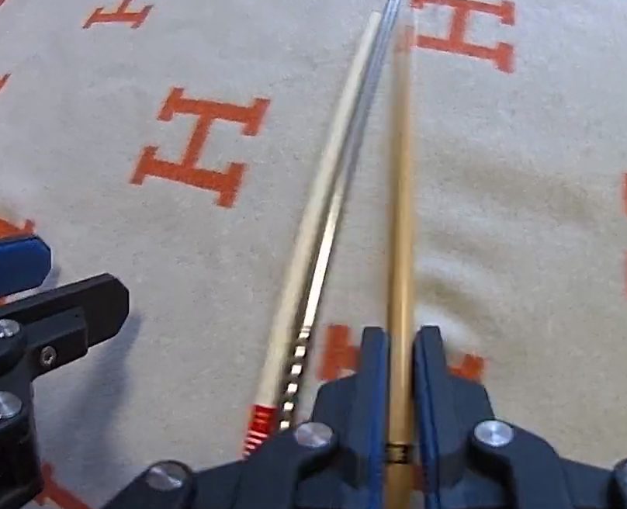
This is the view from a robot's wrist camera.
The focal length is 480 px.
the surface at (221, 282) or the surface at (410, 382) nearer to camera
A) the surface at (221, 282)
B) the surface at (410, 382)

B

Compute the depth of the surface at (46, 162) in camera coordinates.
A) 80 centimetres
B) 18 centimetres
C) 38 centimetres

B

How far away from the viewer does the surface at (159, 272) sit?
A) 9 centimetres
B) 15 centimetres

B

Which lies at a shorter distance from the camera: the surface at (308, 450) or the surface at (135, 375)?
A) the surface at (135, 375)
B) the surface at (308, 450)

B

